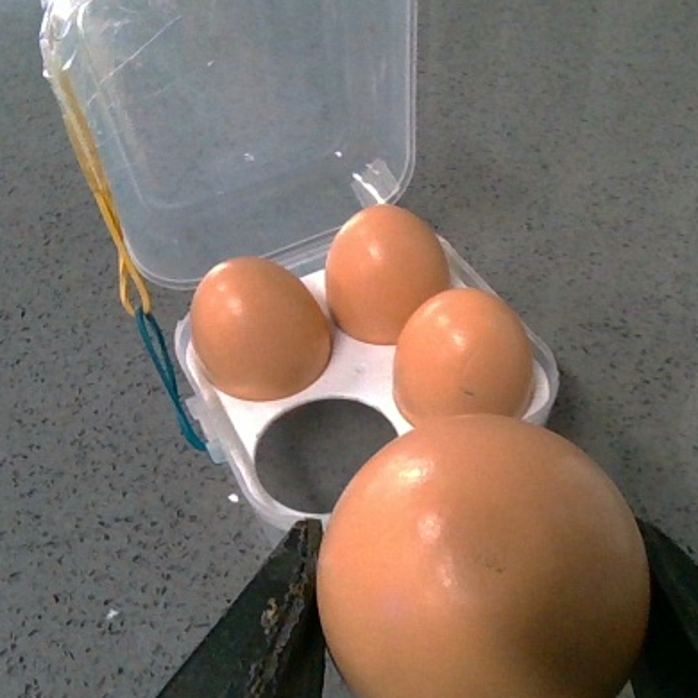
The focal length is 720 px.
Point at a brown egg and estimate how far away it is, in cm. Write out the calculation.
Location: (484, 573)
Edges: (319, 588), (648, 588)
Size in the image = 648 - 319 = 329 px
Real size: about 3.8 cm
Depth = focal length * real size / size in the image = 720 * 3.8 / 329 = 8.3 cm
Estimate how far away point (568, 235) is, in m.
0.320
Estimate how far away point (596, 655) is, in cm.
7.6
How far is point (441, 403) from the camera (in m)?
0.201
